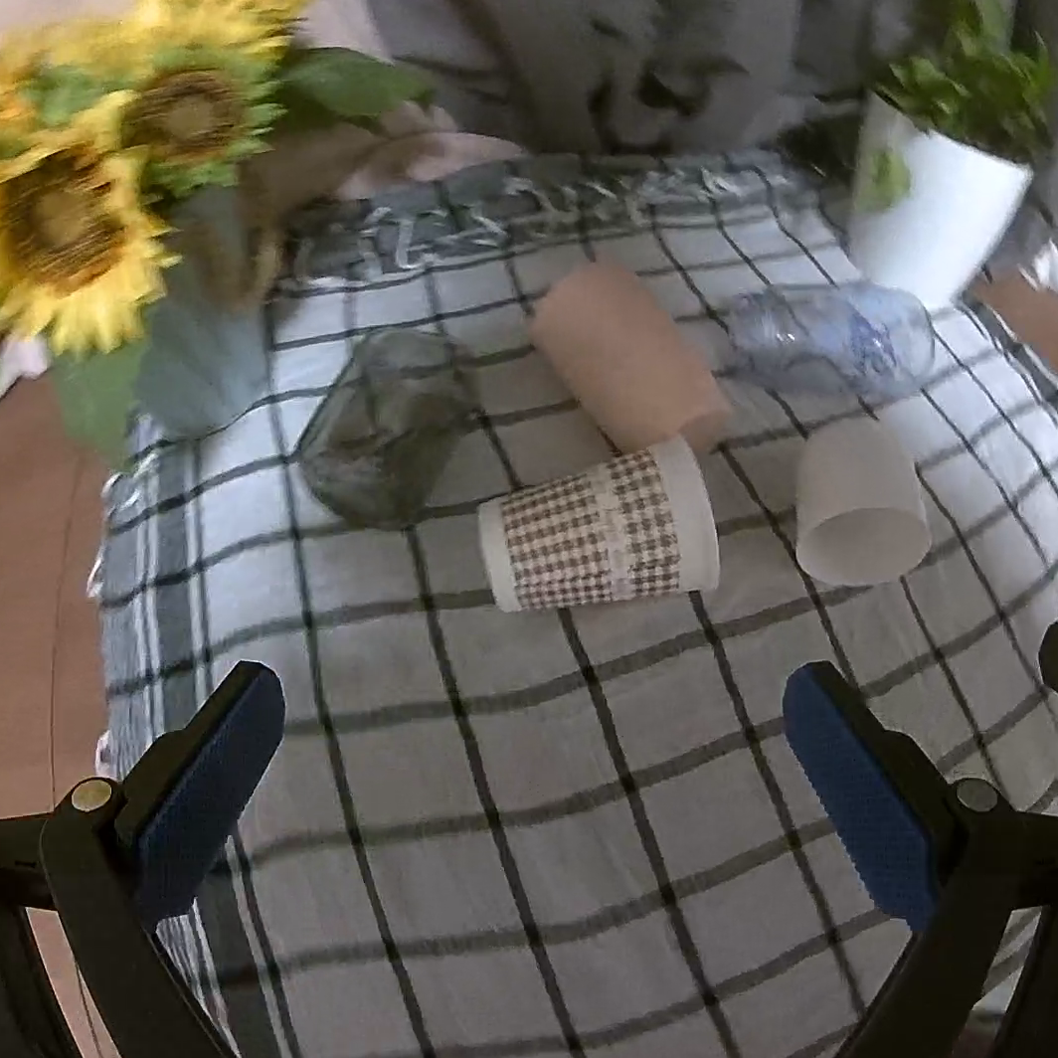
### Pushing the white potted plant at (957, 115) leftward: does that bring it nearer the image centre?
Yes

### After img = np.fliplr(img), which side of the white potted plant is the paper cup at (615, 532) on, left or right?
Right

